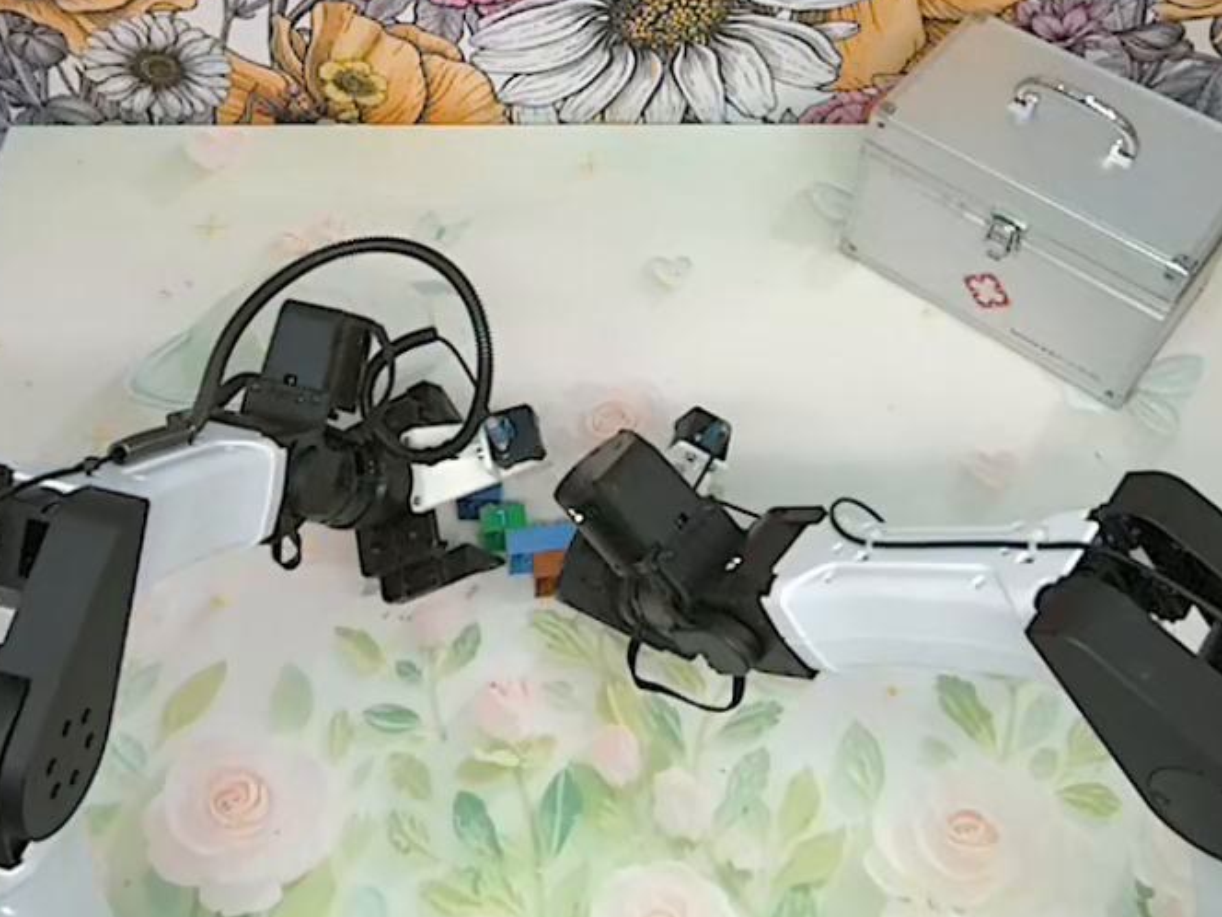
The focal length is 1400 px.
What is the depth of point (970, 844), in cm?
86.1
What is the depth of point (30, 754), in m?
0.490
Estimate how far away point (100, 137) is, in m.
1.261
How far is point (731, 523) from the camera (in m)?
0.769
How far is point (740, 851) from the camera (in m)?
0.853
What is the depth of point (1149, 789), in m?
0.537
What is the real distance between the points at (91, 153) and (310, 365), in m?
0.548
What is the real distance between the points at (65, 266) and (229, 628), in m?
0.366
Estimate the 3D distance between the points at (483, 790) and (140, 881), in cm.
21.1
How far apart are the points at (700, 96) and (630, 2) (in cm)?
12.7
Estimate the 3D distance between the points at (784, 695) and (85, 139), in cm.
77.6
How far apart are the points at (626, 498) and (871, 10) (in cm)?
58.9
